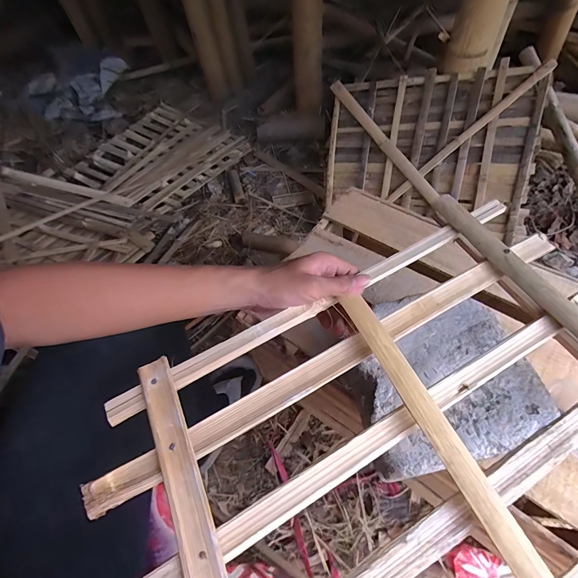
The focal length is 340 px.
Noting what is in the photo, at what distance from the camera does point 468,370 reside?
0.315 m

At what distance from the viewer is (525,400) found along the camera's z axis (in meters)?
0.354

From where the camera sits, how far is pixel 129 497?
0.835ft

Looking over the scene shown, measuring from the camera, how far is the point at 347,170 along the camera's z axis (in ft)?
3.312

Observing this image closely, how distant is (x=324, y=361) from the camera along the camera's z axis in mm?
318

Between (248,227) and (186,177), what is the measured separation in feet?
1.012

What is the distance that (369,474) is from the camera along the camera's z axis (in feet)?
2.334

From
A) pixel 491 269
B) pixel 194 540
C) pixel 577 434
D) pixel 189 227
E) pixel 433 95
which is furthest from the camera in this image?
pixel 189 227

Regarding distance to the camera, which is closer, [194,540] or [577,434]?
[194,540]

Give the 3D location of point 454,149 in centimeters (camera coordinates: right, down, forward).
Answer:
(42.2, -35.8, 84.6)

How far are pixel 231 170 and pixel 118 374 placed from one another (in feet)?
3.435

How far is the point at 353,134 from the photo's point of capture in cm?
98.7

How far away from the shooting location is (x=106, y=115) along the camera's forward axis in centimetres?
136.2

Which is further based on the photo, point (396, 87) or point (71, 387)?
point (396, 87)

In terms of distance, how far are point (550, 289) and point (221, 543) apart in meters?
0.381

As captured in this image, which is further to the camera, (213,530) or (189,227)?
(189,227)

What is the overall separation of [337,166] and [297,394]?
0.862 meters

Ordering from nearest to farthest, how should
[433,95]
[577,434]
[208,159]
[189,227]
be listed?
[577,434] < [433,95] < [189,227] < [208,159]

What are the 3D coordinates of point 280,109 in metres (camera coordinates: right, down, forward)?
(-0.035, -0.723, 1.337)

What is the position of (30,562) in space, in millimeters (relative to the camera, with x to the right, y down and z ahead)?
(-239, 252, 317)

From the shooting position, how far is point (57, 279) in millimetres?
303

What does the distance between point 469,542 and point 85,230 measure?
3.692 feet

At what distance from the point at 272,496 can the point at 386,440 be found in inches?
4.01
